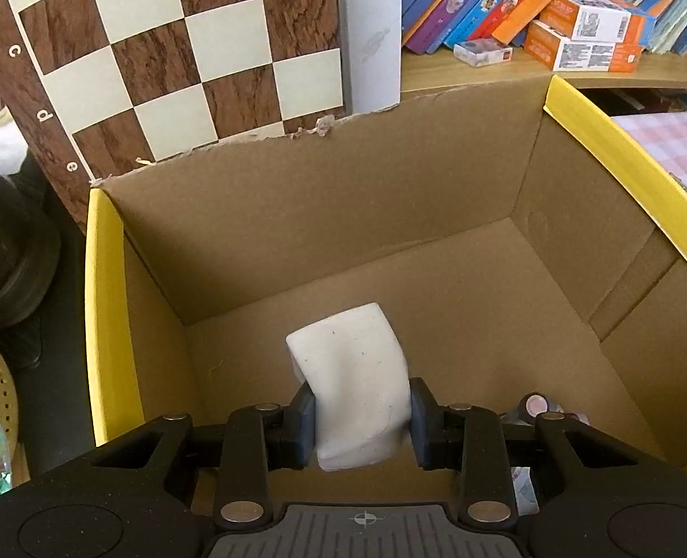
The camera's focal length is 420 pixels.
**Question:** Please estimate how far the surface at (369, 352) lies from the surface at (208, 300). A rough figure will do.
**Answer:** The distance is about 12 centimetres.

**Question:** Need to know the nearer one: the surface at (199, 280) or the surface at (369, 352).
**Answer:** That's the surface at (369, 352).

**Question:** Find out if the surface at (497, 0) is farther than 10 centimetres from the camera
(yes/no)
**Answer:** Yes.

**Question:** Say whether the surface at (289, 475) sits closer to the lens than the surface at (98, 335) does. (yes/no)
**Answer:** No.

